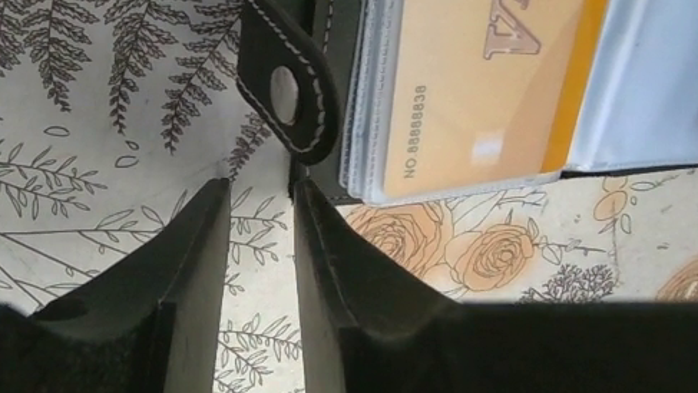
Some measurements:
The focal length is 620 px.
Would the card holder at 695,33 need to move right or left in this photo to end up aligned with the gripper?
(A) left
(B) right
(A)

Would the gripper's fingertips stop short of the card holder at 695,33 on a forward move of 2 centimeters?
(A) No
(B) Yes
(B)

